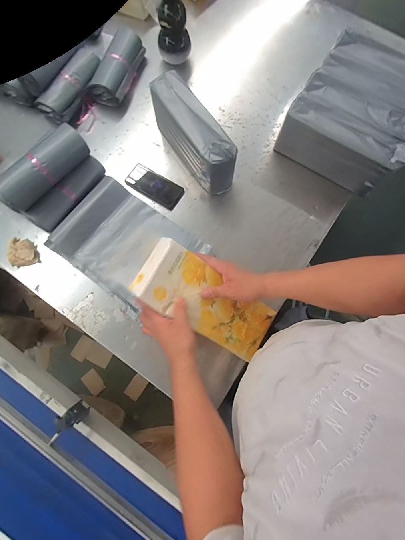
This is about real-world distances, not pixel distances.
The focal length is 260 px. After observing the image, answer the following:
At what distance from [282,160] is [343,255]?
1.295 meters

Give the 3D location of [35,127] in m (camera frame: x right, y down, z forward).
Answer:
(-0.619, -0.528, 0.953)

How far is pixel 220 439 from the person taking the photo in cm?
41.1

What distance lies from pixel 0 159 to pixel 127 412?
1.254 m

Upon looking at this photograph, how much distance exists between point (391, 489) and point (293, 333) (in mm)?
289

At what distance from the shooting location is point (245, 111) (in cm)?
82.4

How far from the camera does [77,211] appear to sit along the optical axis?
69.2 cm

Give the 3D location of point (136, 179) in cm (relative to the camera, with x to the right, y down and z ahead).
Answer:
(-19.2, -26.5, 74.9)

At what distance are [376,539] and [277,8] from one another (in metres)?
1.382

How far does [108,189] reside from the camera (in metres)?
0.702

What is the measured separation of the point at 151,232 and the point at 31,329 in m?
0.964

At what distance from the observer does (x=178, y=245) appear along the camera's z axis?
0.503 metres

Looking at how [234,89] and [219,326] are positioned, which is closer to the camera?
[219,326]

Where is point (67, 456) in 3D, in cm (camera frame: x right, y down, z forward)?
(-35.0, 48.6, 66.8)

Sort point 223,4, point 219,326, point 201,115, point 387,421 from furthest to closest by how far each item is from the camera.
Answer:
point 223,4 > point 201,115 > point 219,326 > point 387,421

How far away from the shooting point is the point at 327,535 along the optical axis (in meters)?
0.181

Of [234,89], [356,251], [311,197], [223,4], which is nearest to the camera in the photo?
[311,197]

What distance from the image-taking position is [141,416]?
4.491ft

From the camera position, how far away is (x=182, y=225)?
72.3 centimetres

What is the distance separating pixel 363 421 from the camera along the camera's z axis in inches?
8.17

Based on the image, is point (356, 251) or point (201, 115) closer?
point (201, 115)

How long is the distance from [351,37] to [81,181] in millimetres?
865

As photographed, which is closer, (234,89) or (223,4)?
(234,89)
